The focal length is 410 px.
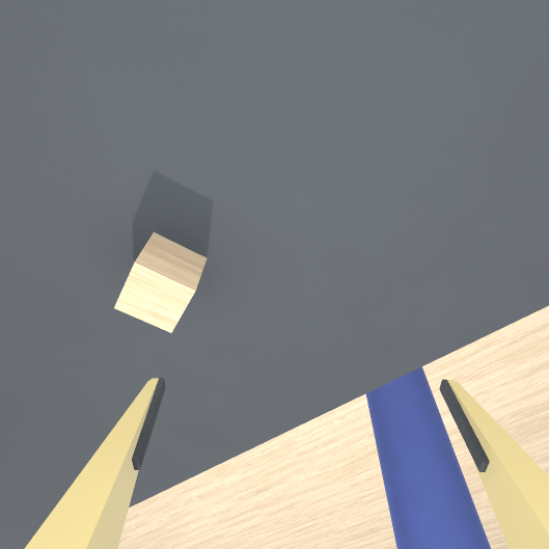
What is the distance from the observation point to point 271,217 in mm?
210

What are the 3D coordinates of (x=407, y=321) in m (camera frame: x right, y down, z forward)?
(0.079, 0.028, 0.243)

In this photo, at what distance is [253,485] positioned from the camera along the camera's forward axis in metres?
1.767

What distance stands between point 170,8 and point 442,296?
0.640ft

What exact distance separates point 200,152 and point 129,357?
148mm

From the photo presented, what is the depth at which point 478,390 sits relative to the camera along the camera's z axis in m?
1.412

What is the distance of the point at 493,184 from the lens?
0.197 meters

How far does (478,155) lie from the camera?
0.189m

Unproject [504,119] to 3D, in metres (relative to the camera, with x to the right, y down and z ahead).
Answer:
(0.102, -0.068, 0.181)

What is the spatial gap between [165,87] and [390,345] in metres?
0.190

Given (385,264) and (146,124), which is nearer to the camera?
(146,124)

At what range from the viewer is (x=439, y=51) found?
0.167m

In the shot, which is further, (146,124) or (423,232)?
(423,232)

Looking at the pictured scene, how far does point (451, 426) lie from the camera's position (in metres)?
1.515

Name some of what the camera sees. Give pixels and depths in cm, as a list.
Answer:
- cube (161, 282): 19.6 cm

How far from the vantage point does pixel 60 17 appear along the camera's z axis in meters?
0.164

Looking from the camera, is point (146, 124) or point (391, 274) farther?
point (391, 274)

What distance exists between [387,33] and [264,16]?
0.166 ft
